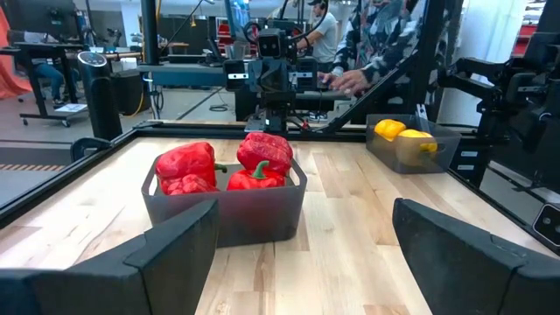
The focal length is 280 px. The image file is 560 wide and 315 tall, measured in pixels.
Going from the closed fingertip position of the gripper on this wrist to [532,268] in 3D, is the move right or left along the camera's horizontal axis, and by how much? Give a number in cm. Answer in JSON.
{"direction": "right", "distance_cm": 4.1}

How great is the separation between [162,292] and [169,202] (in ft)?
0.865

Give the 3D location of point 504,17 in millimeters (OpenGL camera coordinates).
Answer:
(2317, 1489, -2926)

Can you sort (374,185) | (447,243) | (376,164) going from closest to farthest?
(447,243) → (374,185) → (376,164)

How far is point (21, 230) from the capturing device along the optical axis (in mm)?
371

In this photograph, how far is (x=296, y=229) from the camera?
1.246ft

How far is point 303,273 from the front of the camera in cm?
31.9

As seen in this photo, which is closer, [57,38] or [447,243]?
[447,243]

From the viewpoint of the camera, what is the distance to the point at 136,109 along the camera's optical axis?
3741mm

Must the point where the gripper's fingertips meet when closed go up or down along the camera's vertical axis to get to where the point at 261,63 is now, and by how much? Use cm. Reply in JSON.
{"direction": "up", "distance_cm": 20.6}

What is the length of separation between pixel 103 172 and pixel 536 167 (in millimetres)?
3477

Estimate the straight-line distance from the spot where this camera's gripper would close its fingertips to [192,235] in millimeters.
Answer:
46

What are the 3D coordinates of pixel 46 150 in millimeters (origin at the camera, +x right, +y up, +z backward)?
(-2363, 97, -2809)

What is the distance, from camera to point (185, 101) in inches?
185.61

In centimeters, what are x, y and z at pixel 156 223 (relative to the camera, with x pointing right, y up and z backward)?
(-14.6, -7.3, -32.5)

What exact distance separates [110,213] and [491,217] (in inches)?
23.04

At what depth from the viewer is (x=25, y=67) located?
3358 millimetres

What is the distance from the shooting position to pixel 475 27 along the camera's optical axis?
3285mm

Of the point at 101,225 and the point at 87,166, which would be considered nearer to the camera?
the point at 101,225

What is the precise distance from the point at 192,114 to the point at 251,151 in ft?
13.838

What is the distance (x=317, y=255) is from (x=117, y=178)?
39.6cm

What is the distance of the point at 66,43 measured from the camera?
11.527ft

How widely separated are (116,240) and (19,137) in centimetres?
379.2

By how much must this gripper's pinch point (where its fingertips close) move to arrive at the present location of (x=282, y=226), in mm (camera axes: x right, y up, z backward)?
(-10, -64, -251)

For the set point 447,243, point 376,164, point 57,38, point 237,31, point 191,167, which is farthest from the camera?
point 57,38

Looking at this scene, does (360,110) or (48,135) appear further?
(48,135)

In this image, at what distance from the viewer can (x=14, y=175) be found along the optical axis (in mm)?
2394
